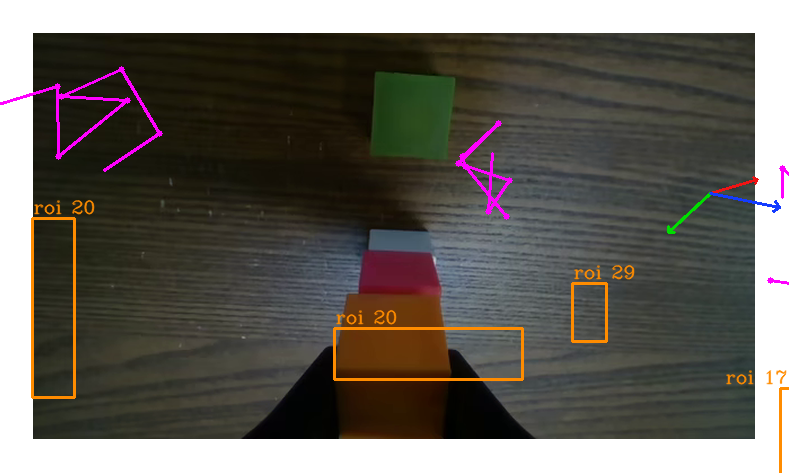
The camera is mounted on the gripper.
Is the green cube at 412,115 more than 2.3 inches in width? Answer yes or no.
No
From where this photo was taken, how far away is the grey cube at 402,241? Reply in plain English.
I'd estimate 6.0 inches.
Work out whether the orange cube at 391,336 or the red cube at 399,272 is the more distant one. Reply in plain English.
That's the red cube.
